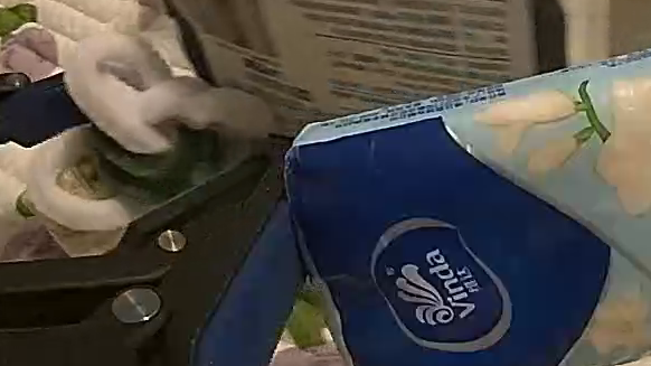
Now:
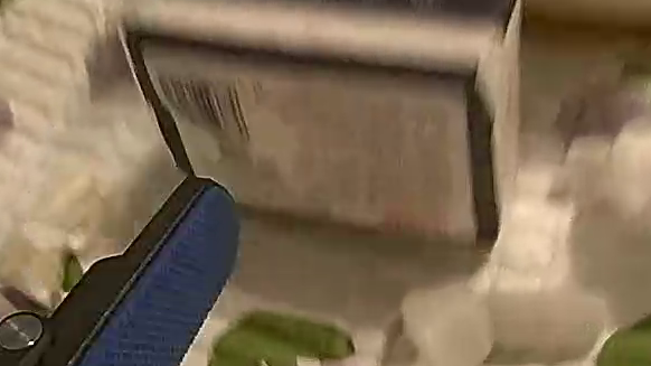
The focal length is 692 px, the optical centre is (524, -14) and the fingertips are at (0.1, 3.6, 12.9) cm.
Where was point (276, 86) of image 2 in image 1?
out of view
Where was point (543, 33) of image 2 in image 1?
out of view
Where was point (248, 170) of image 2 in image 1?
[278, 86]
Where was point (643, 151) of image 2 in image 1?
out of view
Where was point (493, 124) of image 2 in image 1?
[568, 21]
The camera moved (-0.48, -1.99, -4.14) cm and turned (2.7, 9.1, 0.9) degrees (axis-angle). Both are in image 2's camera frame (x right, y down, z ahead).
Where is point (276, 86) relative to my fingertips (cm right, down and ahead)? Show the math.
In image 1: out of view, so can't triangulate
Depth by eye ≈ 18.3 cm
Right of the camera ≈ -6.9 cm
Down from the camera ≈ 2.8 cm
From the fingertips = (right, down, depth) - fingertips = (-6.9, 2.8, 18.3) - (0.1, 3.6, 12.9) = (-7.0, -0.8, 5.4) cm
Between the fingers? no
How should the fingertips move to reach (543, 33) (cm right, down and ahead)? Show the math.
In image 1: out of view, so can't triangulate
Depth by eye ≈ 28.2 cm
Right of the camera = (x - centre x) * depth / focal length = (543 - 524) * 28.2 / 692 = 0.8 cm
Down from the camera = (y - centre y) * depth / focal length = (33 - (-14)) * 28.2 / 692 = 1.9 cm
From the fingertips = (right, down, depth) - fingertips = (0.8, 1.9, 28.2) - (0.1, 3.6, 12.9) = (0.7, -1.7, 15.3) cm
Between the fingers? no
